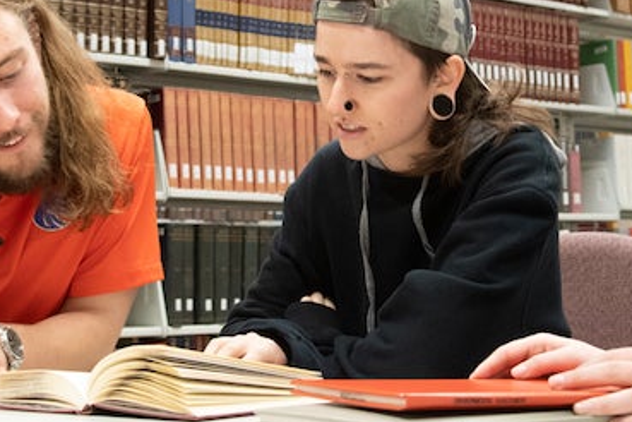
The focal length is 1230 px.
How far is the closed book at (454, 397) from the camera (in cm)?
99.3
